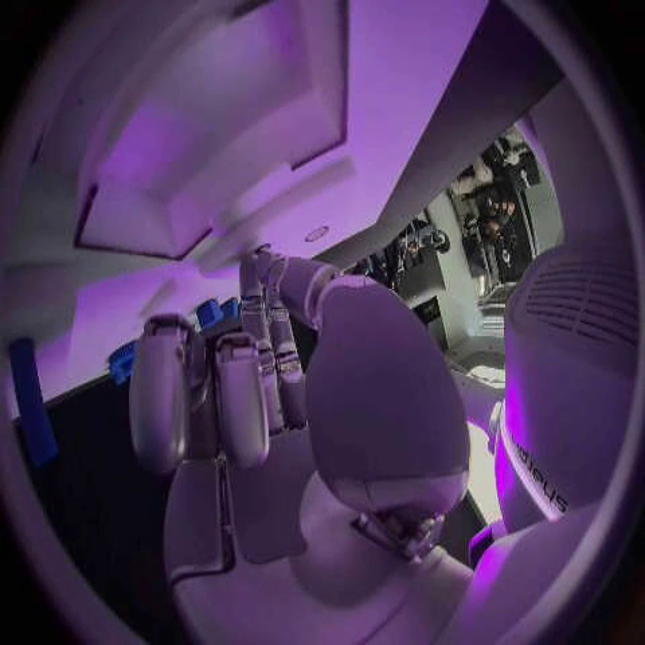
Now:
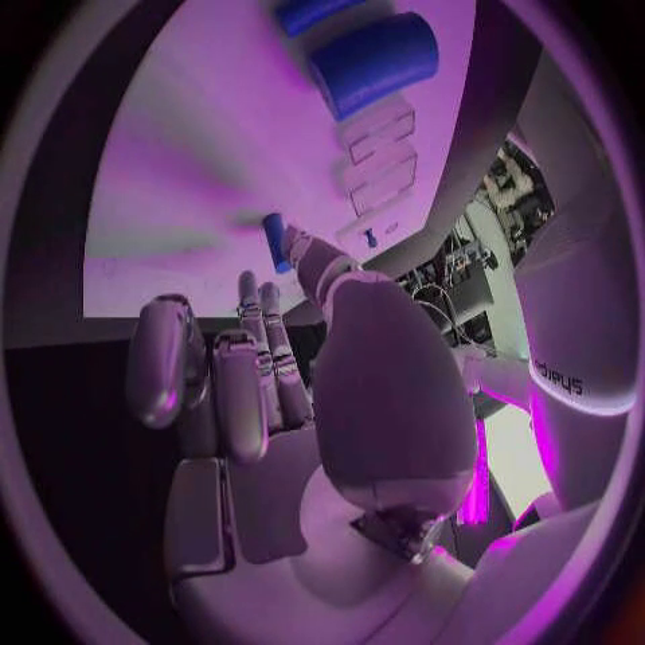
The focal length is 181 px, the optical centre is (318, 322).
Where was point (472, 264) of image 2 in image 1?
[425, 248]
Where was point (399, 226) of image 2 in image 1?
[334, 226]
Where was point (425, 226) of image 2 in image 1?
[378, 220]
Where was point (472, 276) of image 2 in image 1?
[424, 260]
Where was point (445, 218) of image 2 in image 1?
[407, 209]
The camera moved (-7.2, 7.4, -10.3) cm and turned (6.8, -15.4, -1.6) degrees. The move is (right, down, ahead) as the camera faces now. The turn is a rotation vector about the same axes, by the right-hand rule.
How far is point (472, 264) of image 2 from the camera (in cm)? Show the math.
Same point in image 1: (425, 248)
Lens distortion: too large to triangulate
Depth ≈ 115.1 cm
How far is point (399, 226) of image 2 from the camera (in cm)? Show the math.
Same point in image 1: (334, 226)
Lens distortion: too large to triangulate
Depth ≈ 27.0 cm
